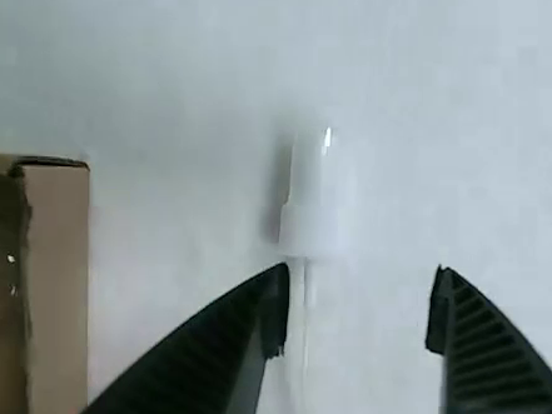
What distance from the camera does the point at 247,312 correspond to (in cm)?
12.4

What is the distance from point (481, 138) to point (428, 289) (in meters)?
0.064

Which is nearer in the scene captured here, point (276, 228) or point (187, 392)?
point (187, 392)

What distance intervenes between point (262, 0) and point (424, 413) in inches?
6.77

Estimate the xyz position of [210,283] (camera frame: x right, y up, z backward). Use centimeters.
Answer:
(-2.5, -2.9, -21.8)

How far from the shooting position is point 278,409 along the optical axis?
21.2cm

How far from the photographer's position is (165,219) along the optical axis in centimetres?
21.8

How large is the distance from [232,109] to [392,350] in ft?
0.369

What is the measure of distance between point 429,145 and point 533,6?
0.070 m

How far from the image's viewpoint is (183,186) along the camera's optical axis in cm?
21.9

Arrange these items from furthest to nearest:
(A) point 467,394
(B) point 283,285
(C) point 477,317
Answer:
1. (B) point 283,285
2. (C) point 477,317
3. (A) point 467,394

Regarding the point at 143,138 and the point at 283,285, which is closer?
the point at 283,285

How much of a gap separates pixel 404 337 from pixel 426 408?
2.8 centimetres

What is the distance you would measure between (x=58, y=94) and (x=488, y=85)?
16.4 cm

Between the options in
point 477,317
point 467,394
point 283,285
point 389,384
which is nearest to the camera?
point 467,394

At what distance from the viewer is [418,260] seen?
21.7cm

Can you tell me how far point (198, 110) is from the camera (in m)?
0.221

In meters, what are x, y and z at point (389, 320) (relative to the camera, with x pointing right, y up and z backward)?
(0.044, -0.045, -0.216)

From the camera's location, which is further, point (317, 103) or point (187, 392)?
point (317, 103)

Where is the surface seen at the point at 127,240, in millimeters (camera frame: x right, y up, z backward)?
(-56, -13, -219)

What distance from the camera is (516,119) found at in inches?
8.61

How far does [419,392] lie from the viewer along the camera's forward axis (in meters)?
0.213

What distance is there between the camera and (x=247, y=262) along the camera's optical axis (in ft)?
0.715
